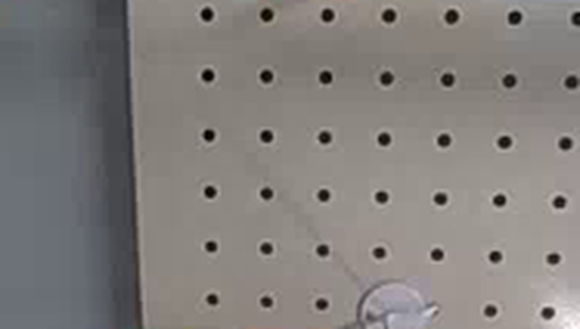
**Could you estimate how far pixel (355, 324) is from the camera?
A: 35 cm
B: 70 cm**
A

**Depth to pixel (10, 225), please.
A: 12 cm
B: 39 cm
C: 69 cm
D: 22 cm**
B

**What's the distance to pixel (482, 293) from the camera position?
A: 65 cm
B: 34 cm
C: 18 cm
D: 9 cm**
B

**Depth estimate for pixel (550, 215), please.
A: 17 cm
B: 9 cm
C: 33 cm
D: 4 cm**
C

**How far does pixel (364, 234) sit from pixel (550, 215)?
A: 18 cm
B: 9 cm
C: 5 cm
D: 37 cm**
B

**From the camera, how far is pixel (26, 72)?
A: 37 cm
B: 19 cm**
A

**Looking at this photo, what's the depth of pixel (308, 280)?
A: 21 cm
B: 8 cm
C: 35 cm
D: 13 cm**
C

